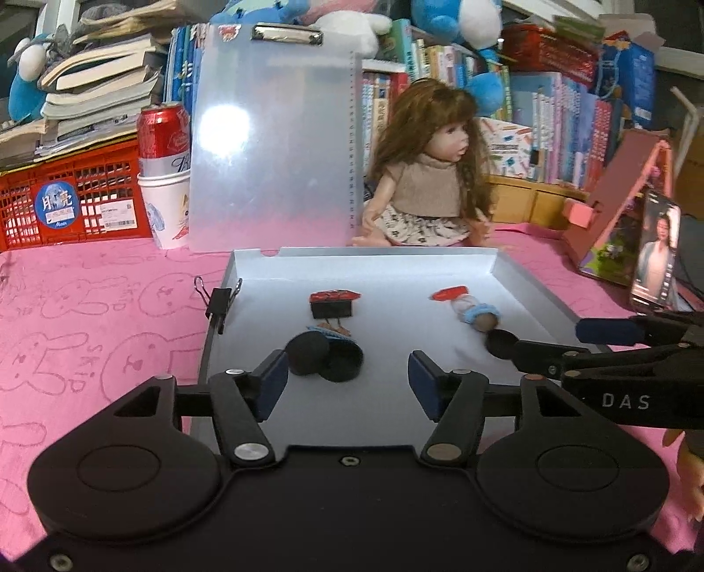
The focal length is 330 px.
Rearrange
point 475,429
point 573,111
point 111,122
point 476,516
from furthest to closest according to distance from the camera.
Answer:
point 573,111
point 111,122
point 475,429
point 476,516

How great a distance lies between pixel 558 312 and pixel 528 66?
52.3 cm

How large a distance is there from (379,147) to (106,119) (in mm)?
379

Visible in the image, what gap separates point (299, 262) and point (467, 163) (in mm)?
266

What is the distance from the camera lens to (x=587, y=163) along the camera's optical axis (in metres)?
0.56

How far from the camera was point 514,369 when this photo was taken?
23.5cm

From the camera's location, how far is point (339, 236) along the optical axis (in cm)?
41.2

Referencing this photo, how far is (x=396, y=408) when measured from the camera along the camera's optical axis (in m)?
0.20

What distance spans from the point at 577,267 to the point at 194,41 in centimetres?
63.3

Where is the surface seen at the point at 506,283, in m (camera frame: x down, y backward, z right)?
(0.007, -0.347, 0.179)

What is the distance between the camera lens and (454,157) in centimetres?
38.9

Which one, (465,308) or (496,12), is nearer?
(465,308)

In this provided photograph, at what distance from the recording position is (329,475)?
53 mm

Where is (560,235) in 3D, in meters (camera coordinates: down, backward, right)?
(-0.077, -0.514, 0.389)

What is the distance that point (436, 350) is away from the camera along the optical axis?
25.1 cm

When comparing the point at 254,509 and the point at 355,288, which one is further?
the point at 355,288

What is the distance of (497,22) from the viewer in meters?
0.44
